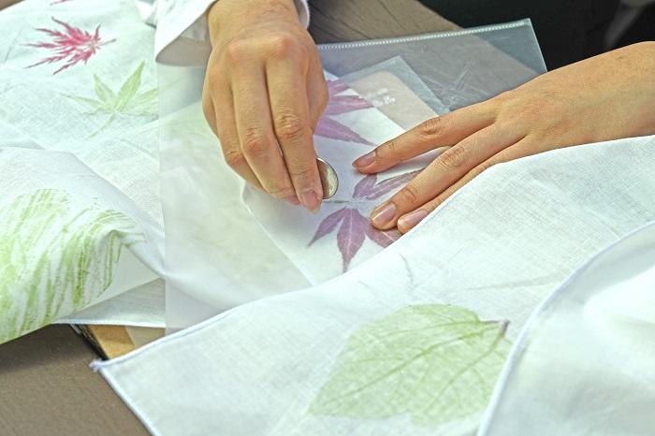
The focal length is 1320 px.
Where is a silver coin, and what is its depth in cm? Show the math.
Position in the image: (327, 178)
Edge pixels: (319, 157), (331, 196)
Size in pixels = √((331 − 319)² + (196 − 157)²) = 41 px
Real size ≈ 2.2 cm
Depth = focal length × real size ÷ size in pixels = 1320 × 2.2 ÷ 41 = 70.8 cm
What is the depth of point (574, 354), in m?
0.560
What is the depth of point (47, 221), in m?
0.644
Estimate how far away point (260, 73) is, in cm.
74.1
